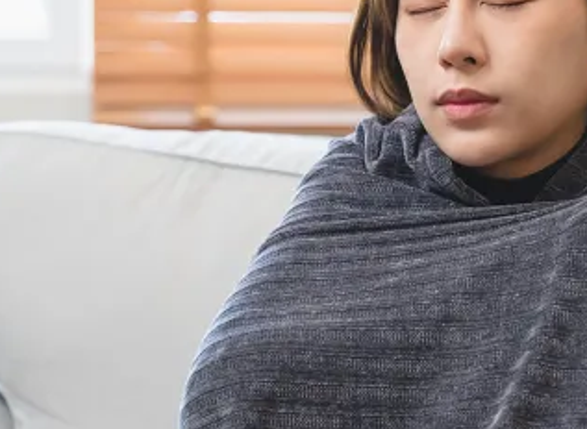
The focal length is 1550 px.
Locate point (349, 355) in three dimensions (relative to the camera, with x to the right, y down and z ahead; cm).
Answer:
(4, 11, 121)

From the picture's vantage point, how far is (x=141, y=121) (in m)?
2.55

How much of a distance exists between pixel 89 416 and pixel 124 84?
1.05 metres

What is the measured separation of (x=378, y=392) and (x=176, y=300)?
423mm

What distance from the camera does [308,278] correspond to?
1.28 m

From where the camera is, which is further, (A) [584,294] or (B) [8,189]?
(B) [8,189]

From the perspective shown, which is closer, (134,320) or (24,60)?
(134,320)

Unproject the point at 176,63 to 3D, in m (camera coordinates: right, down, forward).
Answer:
(-0.19, -0.25, 2.56)

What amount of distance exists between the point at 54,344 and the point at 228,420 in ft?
1.45

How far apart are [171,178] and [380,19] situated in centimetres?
37

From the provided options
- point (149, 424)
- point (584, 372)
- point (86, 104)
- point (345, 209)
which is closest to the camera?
point (584, 372)

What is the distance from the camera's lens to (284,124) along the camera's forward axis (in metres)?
2.58

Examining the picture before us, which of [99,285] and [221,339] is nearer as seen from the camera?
[221,339]

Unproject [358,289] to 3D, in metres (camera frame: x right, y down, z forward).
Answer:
(0.05, 0.06, 1.26)

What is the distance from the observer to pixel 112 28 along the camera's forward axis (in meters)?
2.56

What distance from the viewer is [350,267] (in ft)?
4.19

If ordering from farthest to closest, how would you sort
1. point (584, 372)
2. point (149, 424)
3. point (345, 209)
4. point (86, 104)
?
1. point (86, 104)
2. point (149, 424)
3. point (345, 209)
4. point (584, 372)

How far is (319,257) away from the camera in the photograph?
1.29 m

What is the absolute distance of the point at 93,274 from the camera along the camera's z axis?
63.8 inches

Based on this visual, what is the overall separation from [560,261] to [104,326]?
1.96ft

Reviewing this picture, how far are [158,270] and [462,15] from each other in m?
0.51

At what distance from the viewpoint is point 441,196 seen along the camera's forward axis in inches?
51.9

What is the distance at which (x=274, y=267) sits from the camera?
1.30 metres
